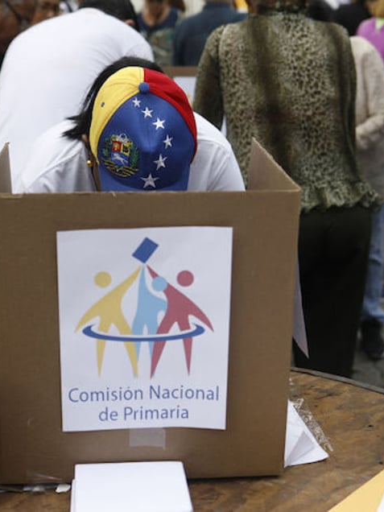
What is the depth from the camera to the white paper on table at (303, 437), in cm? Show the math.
Edges: (289, 400), (289, 466)
Physical span across the line of sight ≈ 11.0 cm
Apparent span = 466 - 400 = 66 px
Focal length ≈ 800 px
Depth = focal length · physical span / apparent span = 800 · 11.0 / 66 = 133.3 cm
